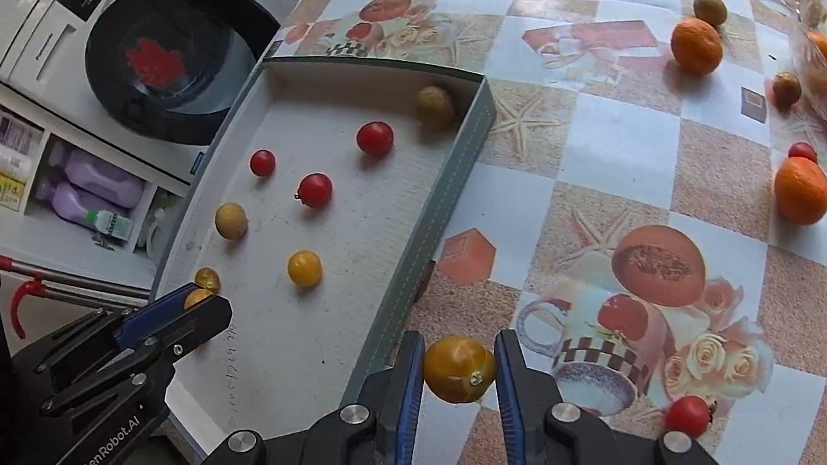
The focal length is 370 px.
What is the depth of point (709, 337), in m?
0.16
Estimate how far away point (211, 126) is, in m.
0.72
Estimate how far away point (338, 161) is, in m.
0.24
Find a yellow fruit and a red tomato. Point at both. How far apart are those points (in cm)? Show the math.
Yellow fruit: pixel (458, 365), depth ≈ 11.1 cm
Red tomato: pixel (373, 137), depth ≈ 21.6 cm
Gap across the image ≈ 11.5 cm
Depth gap = 21.6 - 11.1 = 10.5 cm
Straight-line distance = √(gap across the image² + depth gap²) = √(11.5² + 10.5²) = 15.6 cm
